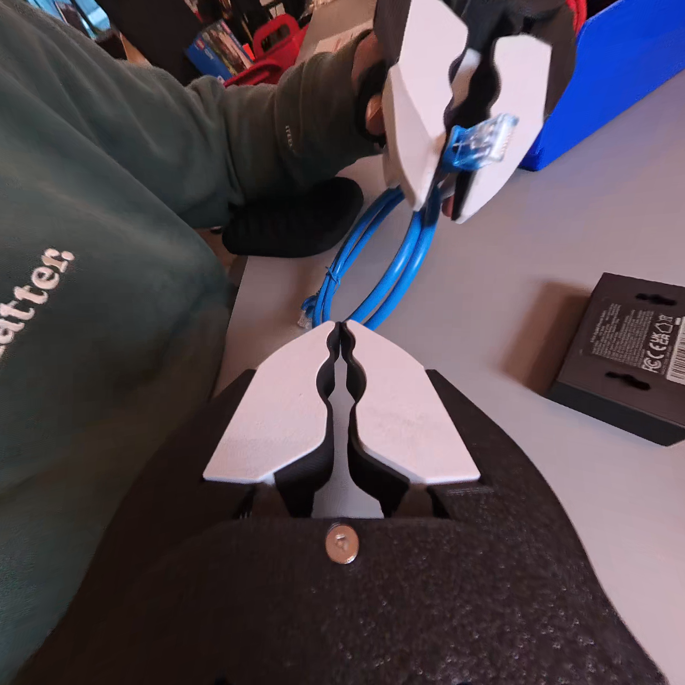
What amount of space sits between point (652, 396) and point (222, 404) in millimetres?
187

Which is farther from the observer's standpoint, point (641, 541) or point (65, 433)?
point (65, 433)

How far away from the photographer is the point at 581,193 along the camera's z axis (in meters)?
0.24

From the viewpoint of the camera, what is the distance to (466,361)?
0.20 m

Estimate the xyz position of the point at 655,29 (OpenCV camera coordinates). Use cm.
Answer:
(24.0, -24.0, 22.1)

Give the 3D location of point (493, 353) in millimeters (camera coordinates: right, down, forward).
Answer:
(102, 7, 194)

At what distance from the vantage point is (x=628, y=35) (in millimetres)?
210

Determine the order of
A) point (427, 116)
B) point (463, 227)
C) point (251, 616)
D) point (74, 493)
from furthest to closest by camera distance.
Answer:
point (463, 227)
point (74, 493)
point (427, 116)
point (251, 616)

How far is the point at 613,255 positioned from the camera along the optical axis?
0.20 meters

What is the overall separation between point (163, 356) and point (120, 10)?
3.528 feet

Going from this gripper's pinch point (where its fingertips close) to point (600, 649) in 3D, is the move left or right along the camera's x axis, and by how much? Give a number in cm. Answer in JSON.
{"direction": "right", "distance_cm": 3.6}

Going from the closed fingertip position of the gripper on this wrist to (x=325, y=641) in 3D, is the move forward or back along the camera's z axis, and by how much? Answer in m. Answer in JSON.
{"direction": "back", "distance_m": 0.105}

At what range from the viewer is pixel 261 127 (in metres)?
0.30

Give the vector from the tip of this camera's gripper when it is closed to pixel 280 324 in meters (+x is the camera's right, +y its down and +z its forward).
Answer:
(-0.058, -0.008, 0.128)

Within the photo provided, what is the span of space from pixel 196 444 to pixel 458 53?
174 mm

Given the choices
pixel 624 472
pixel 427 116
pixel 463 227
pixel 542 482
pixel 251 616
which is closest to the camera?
pixel 251 616

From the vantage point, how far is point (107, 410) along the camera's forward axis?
0.18 metres

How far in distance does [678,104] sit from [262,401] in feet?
1.45

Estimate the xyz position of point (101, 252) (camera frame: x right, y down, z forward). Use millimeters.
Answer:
(-171, -64, 204)

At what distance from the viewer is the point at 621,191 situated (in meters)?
0.23

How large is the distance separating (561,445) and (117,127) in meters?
0.41

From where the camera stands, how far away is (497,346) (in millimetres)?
195

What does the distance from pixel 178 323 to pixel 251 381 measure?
0.637ft

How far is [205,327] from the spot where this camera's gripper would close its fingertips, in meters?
0.18

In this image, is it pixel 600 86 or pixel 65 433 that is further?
pixel 600 86

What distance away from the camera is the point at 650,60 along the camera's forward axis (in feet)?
0.81

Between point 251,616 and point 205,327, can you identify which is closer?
point 251,616
